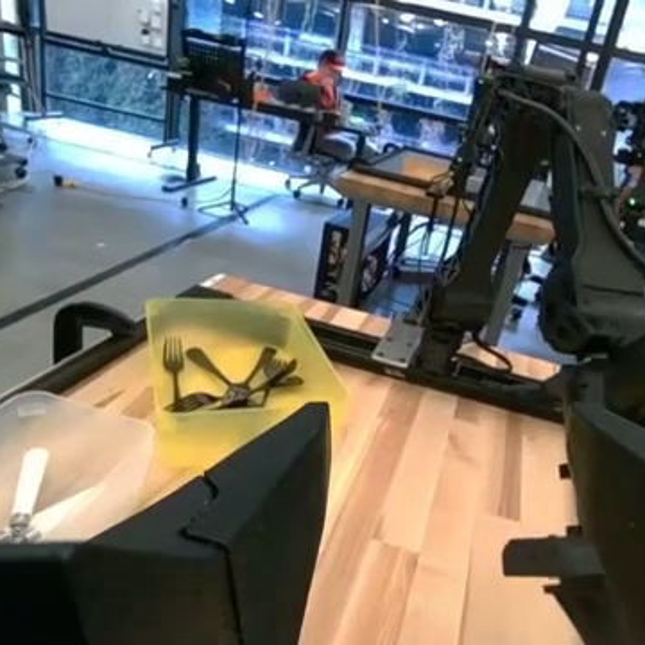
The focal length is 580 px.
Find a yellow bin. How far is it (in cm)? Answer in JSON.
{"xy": [230, 328], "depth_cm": 76.1}
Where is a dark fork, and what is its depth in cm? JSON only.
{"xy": [172, 346], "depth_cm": 70.5}
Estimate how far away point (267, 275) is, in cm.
316.3
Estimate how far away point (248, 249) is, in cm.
344.6
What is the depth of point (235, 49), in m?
3.721
